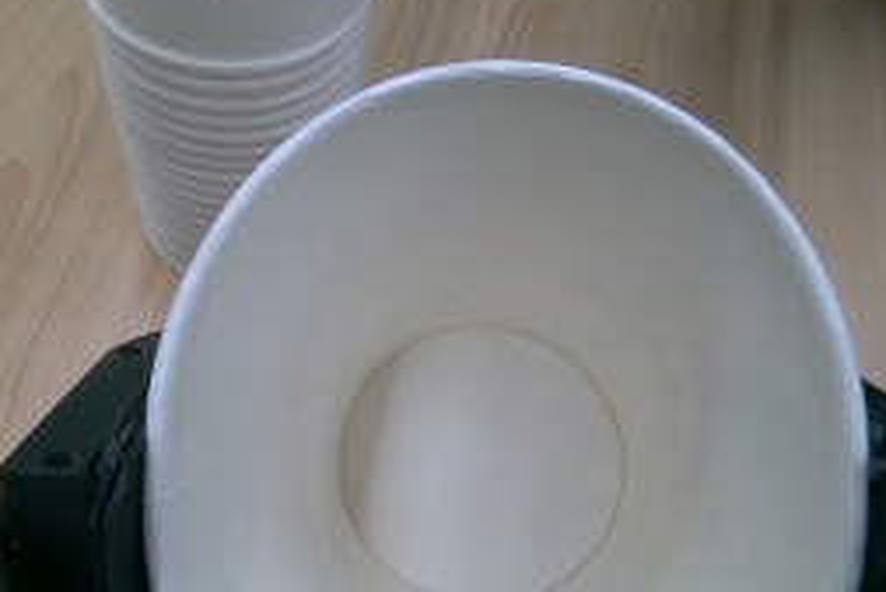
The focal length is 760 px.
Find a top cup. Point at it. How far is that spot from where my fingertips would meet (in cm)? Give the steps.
Where the fingertips would meet: at (447, 411), depth: about 11.2 cm
Top cup: at (215, 8), depth: about 16.4 cm
Ahead = object depth - fingertip depth = 16.4 - 11.2 = 5.2 cm
Right of the fingertips: about -4.5 cm
Down from the fingertips: about -8.4 cm
Distance = sqrt(ahead^2 + right^2 + down^2) = sqrt(5.2^2 + (-4.5)^2 + (-8.4)^2) = 10.9 cm
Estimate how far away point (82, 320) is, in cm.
24.8
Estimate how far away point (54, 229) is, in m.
0.262
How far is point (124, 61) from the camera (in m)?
0.183
